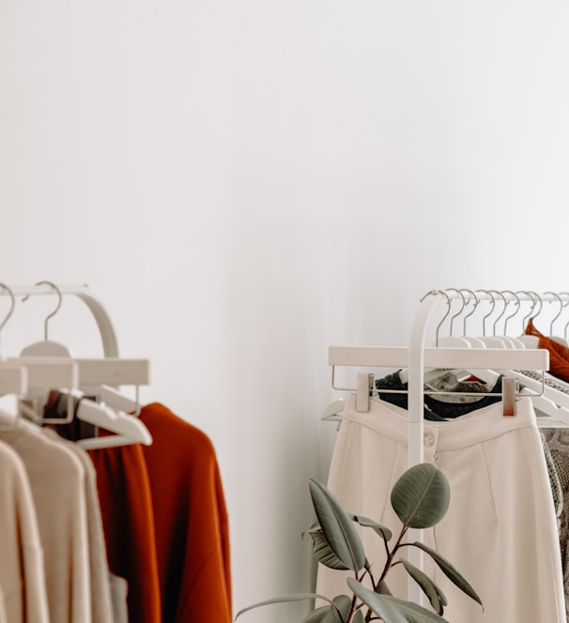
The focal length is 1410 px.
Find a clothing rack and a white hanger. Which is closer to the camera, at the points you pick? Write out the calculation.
Clothing rack: at (436, 359), depth ≈ 238.0 cm
White hanger: at (92, 379), depth ≈ 177.8 cm
Comparison: 177.8 < 238.0
Answer: white hanger
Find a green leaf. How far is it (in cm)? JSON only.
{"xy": [284, 600], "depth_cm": 213.8}
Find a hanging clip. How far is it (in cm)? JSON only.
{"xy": [509, 395], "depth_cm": 239.8}
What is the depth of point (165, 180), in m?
2.45
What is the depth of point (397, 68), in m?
3.23
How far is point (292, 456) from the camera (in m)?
2.81
